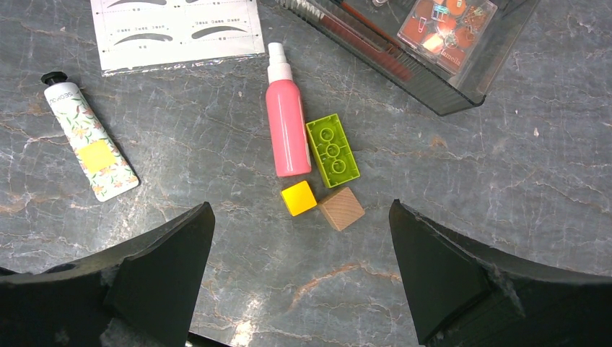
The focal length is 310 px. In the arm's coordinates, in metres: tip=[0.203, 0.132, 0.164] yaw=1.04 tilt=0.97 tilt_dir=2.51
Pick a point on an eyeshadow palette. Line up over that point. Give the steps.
Eyeshadow palette: at (442, 29)
Going straight down, the gripper lands at: (279, 203)
Offset right in the picture ≈ 0.135 m
Offset up in the picture ≈ 0.151 m
Picture right, in the arm's axes = (cos(yaw), sin(yaw)) = (cos(1.04), sin(1.04)) = (0.506, 0.862)
Picture up, in the arm's axes = (-sin(yaw), cos(yaw)) = (-0.862, 0.506)
Move = offset right × picture right + offset up × picture up = 0.135 × (0.506, 0.862) + 0.151 × (-0.862, 0.506) = (-0.062, 0.193) m
Goal = tip + move = (0.203, 0.132) + (-0.062, 0.193) = (0.141, 0.325) m
Distance to move = √((-0.062)² + 0.193²) = 0.203 m
Lined up before moving (within 0.02 m)? 0.203 ≥ 0.02, so no
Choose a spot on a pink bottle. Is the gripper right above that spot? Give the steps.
Pink bottle: at (283, 97)
Going straight down, the gripper lands at: (279, 203)
Offset right in the picture ≈ 0.000 m
Offset up in the picture ≈ 0.094 m
Picture right, in the arm's axes = (cos(yaw), sin(yaw)) = (cos(1.04), sin(1.04)) = (0.506, 0.862)
Picture up, in the arm's axes = (-sin(yaw), cos(yaw)) = (-0.862, 0.506)
Move = offset right × picture right + offset up × picture up = 0.000 × (0.506, 0.862) + 0.094 × (-0.862, 0.506) = (-0.081, 0.048) m
Goal = tip + move = (0.203, 0.132) + (-0.081, 0.048) = (0.122, 0.180) m
Distance to move = √((-0.081)² + 0.048²) = 0.094 m
Lined up (within 0.02 m)? 0.094 ≥ 0.02, so no
